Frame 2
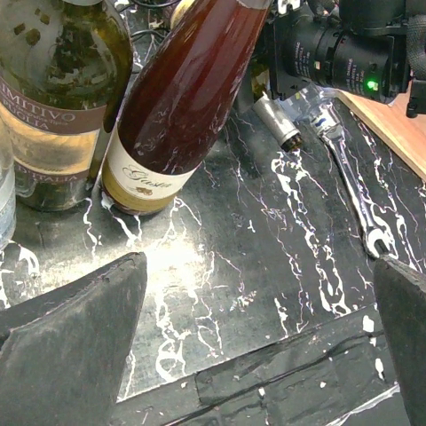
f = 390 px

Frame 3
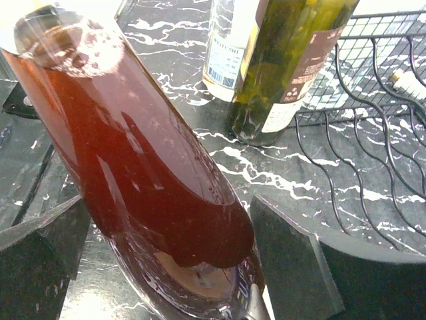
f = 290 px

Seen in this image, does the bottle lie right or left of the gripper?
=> right
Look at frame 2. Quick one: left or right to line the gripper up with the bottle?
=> left
